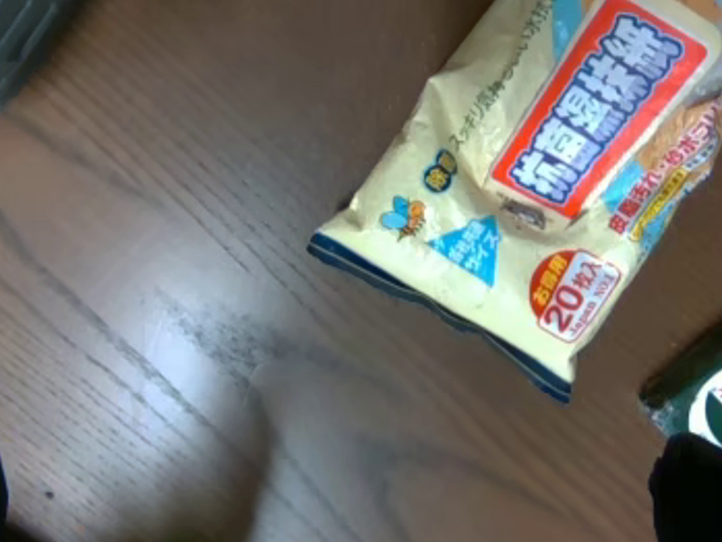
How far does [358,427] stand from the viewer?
1.114ft

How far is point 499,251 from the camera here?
0.924 ft

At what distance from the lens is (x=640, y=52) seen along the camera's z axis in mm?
254

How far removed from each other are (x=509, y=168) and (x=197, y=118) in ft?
0.470

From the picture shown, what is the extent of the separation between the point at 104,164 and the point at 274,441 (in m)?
0.161

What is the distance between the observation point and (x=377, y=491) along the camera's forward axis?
347mm

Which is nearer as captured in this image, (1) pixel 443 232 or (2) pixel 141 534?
(1) pixel 443 232

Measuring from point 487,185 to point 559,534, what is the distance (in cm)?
18.7

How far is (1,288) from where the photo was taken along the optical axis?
328 millimetres

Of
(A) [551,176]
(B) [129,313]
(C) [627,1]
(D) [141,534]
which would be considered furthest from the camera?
(D) [141,534]

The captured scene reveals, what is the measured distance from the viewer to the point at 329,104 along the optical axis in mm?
305

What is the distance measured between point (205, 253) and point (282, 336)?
55 mm

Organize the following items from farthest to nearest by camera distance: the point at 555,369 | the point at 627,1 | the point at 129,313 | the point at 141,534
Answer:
the point at 141,534
the point at 129,313
the point at 555,369
the point at 627,1

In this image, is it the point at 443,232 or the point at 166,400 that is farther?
the point at 166,400

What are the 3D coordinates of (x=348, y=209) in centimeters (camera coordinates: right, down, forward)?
(-0.6, -2.6, 28.9)

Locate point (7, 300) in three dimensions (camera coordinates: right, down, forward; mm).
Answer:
(-179, 15, 330)

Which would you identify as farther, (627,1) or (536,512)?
(536,512)

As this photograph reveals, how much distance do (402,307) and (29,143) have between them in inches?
7.71

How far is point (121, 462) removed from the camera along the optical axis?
1.141 ft

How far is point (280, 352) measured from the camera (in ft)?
1.089

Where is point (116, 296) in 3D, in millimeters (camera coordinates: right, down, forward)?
(-121, 13, 328)

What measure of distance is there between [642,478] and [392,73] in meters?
0.231

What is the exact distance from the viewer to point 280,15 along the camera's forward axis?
29.6 cm
